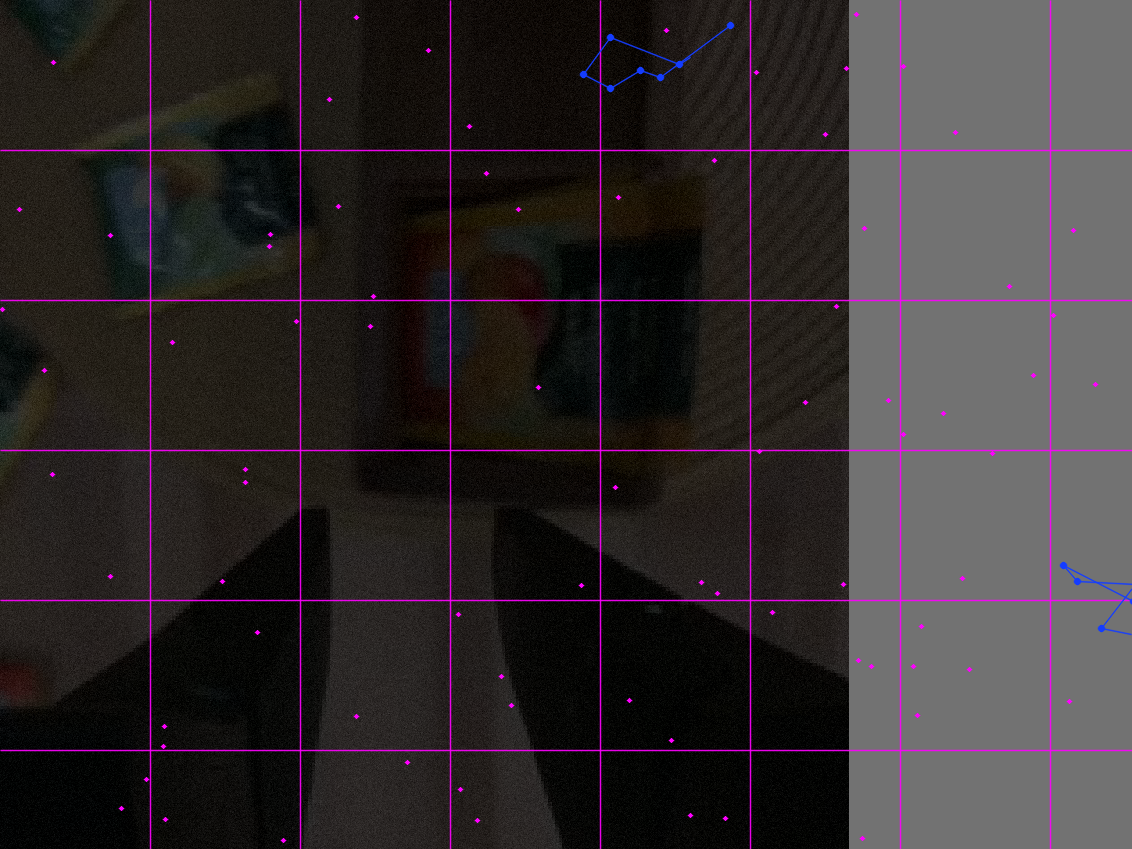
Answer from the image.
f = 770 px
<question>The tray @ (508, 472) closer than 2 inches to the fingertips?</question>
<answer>no</answer>
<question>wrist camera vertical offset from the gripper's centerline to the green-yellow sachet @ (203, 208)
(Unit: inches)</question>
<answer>up by 1.2 inches</answer>
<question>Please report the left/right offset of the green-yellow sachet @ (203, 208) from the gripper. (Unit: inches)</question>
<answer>left by 2.4 inches</answer>
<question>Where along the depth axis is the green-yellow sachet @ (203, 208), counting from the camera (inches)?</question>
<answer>approximately 10.1 inches</answer>
